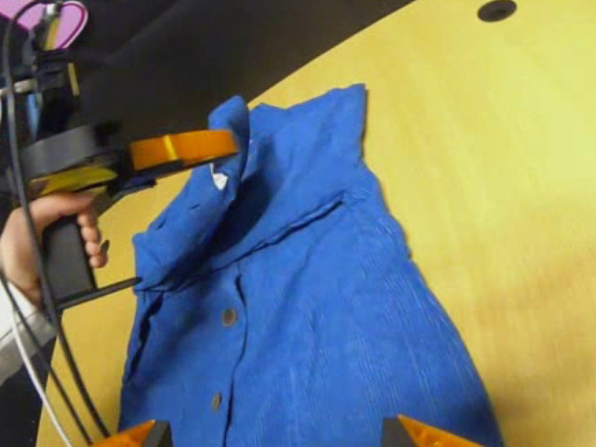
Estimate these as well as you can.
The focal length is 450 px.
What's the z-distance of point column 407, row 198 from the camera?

From the look of it, point column 407, row 198 is 411 millimeters from the camera.

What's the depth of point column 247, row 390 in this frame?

Looking through the camera, point column 247, row 390 is about 378 millimeters away.

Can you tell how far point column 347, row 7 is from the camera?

In this image, the depth of point column 347, row 7 is roughly 571 millimeters.

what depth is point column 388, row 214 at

The range from the camera to point column 388, row 214 is 402 millimeters.

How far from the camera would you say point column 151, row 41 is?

Point column 151, row 41 is at a depth of 565 millimeters.

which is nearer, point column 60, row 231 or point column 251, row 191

Of point column 251, row 191 and point column 60, row 231, the one nearer the lens is point column 60, row 231.

